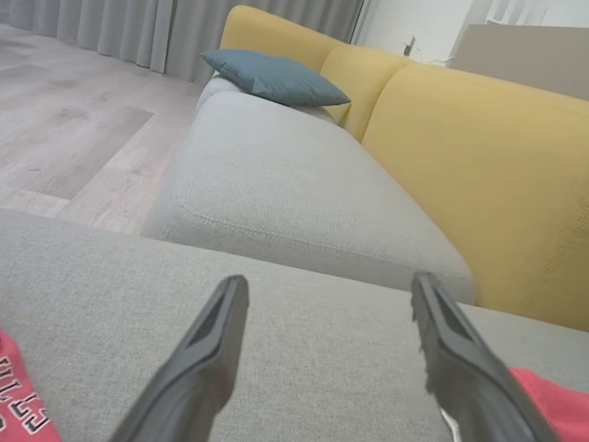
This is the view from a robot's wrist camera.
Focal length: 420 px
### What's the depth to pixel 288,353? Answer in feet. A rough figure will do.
1

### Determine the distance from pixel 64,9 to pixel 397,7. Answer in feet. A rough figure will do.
8

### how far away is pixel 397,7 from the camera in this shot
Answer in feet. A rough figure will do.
9

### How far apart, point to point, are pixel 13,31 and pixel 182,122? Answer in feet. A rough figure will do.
6

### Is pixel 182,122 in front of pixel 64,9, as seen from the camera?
yes

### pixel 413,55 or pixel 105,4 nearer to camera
pixel 413,55

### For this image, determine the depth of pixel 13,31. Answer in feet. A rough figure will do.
10

